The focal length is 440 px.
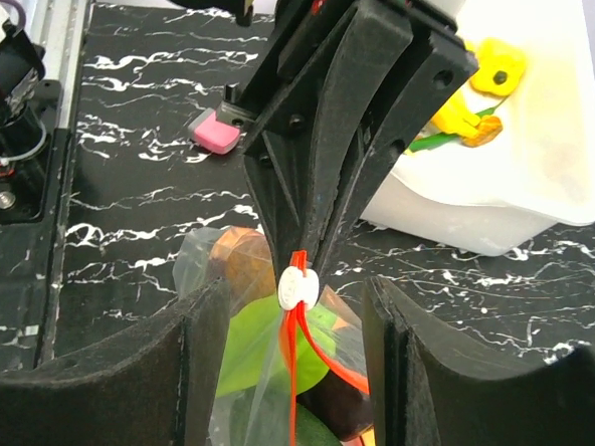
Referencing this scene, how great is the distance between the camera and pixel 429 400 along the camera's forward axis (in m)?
0.08

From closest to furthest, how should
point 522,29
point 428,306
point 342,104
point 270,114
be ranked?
point 342,104
point 270,114
point 428,306
point 522,29

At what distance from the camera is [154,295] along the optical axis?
0.44 meters

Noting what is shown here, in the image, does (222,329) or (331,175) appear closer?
(222,329)

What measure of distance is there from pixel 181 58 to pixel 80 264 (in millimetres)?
318

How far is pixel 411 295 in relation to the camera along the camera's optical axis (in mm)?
481

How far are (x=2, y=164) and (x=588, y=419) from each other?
557 millimetres

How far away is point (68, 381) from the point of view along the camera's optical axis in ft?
0.21

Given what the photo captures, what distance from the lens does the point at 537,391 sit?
42 millimetres

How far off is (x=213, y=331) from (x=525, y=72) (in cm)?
66.8

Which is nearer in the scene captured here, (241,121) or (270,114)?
(270,114)

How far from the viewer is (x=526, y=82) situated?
2.044 feet

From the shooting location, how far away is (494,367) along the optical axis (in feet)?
0.22

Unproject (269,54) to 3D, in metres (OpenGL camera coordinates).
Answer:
(-0.012, 0.072, -0.188)

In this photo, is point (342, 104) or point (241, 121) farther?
point (241, 121)

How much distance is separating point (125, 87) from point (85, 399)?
57.7 cm

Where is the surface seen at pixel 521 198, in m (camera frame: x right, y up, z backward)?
(0.202, 0.022, -0.384)

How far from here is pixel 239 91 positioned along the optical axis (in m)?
0.20

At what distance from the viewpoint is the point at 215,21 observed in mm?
658

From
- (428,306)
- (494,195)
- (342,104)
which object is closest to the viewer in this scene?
(342,104)

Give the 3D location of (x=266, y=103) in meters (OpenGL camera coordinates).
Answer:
(-0.014, 0.056, -0.206)

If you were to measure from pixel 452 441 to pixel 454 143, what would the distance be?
1.931ft

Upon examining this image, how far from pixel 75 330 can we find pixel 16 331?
50 millimetres
